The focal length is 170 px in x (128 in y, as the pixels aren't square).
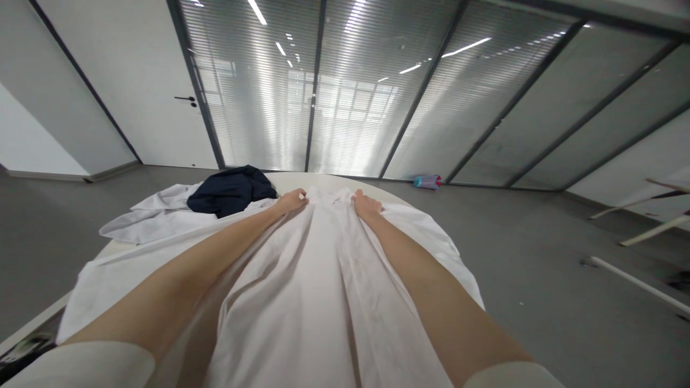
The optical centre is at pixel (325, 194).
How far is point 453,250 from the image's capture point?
0.409m

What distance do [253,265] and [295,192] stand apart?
0.270m

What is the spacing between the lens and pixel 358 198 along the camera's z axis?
528 millimetres

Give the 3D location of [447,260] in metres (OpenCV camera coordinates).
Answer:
(0.265, 0.190, 0.370)

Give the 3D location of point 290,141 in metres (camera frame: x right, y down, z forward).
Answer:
(-1.073, -2.143, 5.260)

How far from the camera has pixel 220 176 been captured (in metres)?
0.574

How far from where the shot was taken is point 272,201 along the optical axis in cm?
51.5

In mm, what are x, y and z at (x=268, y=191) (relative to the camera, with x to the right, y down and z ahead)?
(-179, -10, 543)

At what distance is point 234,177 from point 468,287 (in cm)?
69.7

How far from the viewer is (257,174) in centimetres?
64.1

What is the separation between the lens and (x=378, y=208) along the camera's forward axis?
505 millimetres

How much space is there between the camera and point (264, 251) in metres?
0.314

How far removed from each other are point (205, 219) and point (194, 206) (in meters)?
0.075

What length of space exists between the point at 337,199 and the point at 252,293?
37.7 cm

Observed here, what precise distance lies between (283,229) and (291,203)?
10.4cm

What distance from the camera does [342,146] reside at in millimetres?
6082

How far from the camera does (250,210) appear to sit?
18.20 inches
